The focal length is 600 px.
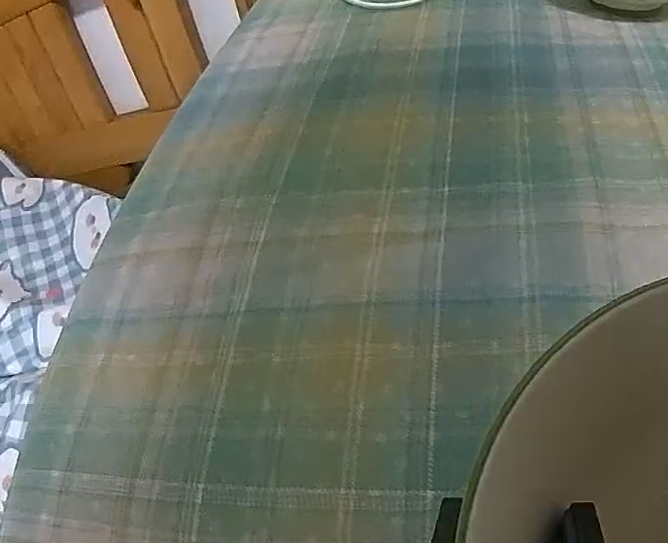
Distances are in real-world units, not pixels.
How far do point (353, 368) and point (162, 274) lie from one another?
4.10 inches

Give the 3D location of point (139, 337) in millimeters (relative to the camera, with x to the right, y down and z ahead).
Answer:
(-80, 24, 233)

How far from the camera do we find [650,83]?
0.27 m

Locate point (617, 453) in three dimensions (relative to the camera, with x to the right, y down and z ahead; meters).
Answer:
(0.058, 0.037, 0.109)

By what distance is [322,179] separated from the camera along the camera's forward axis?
266 mm

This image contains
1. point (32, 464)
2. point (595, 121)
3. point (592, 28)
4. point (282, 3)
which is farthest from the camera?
point (282, 3)

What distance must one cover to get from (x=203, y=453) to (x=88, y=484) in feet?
0.16

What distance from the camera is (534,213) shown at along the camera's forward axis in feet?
0.73

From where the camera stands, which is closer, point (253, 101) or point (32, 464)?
point (32, 464)

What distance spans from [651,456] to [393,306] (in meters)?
0.11

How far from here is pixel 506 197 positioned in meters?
0.23

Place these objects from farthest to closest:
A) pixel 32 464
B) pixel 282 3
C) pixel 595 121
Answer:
pixel 282 3, pixel 595 121, pixel 32 464

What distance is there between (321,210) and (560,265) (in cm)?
10.2

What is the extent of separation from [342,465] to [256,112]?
0.21 m

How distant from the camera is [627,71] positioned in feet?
0.91

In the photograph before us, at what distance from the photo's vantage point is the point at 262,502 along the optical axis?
175 mm

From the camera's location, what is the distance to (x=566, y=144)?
24.7cm

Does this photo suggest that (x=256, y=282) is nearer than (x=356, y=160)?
Yes

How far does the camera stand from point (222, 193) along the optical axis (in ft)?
0.92

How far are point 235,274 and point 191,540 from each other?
10.6 centimetres

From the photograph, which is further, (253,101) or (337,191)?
(253,101)

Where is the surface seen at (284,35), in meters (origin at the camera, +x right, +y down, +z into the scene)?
(-0.041, -0.157, 0.382)

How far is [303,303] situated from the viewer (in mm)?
221
